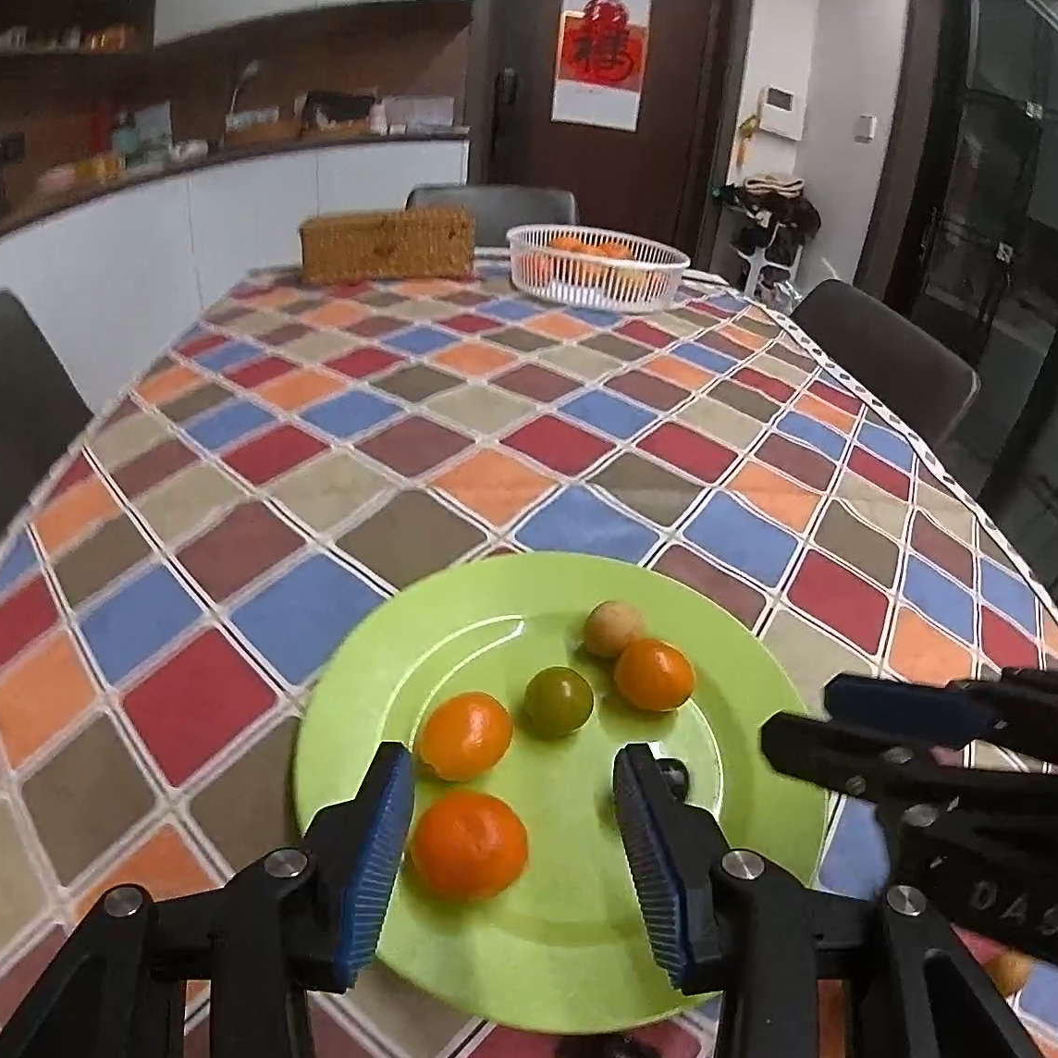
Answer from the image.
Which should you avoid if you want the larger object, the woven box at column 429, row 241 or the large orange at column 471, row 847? the large orange
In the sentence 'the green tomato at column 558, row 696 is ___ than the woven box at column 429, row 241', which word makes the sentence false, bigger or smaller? bigger
